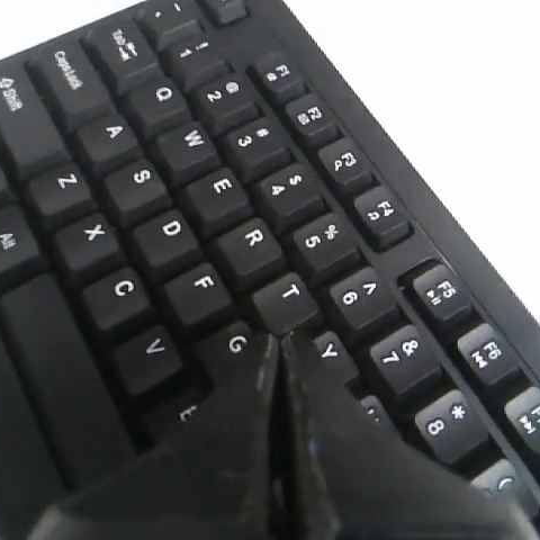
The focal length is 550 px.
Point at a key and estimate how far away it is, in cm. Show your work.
Pixel: (53, 359)
Edge pixels: (31, 396), (94, 366)
Apparent size = sqrt((94 - 31)**2 + (396 - 366)**2) = 70 px
Physical size ~ 1.7 cm
Distance from the camera = focal length * physical size / apparent size = 550 * 1.7 / 70 = 13.4 cm
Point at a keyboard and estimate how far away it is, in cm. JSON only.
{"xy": [155, 186], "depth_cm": 16.1}
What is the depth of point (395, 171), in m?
0.167
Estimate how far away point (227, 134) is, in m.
0.169
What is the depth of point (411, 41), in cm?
21.5
